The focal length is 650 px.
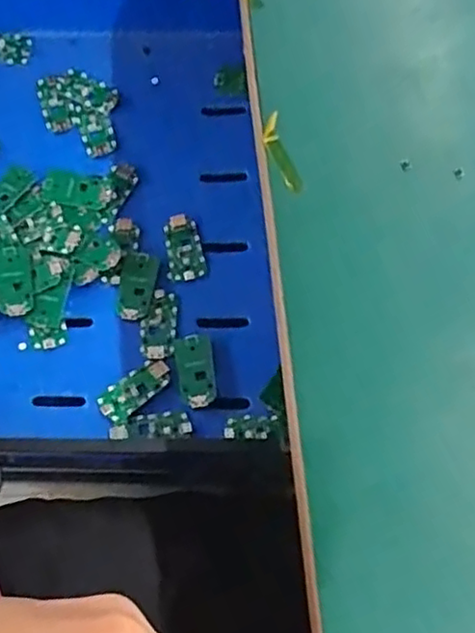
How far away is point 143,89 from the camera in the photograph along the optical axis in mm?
653

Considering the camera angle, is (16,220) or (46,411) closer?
(46,411)

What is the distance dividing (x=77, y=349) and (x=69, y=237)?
0.102 m

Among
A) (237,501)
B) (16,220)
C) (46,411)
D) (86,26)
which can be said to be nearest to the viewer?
(237,501)

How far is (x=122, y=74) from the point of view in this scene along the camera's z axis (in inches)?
25.73

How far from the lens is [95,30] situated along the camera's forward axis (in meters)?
0.664

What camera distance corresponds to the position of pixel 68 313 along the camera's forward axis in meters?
0.557

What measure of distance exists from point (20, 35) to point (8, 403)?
381 mm

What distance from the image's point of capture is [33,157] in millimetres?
617

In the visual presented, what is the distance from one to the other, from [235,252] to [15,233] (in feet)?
0.654

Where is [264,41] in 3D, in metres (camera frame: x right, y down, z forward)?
(0.014, -0.160, 0.397)

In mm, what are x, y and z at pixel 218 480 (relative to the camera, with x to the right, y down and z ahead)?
(-15, 116, 448)

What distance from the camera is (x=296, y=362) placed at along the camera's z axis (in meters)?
0.525

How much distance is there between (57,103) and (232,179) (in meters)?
0.189

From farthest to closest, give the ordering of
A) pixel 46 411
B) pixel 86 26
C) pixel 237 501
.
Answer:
pixel 86 26
pixel 46 411
pixel 237 501

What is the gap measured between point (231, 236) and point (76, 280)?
0.145 meters

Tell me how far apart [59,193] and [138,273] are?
11.0 cm

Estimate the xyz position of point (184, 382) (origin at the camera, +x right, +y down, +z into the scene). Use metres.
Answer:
(-0.045, 0.056, 0.530)

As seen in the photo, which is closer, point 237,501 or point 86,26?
point 237,501

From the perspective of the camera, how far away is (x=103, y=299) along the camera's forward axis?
1.847 feet

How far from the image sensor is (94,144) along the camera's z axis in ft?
2.065

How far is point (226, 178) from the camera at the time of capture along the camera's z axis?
24.47 inches
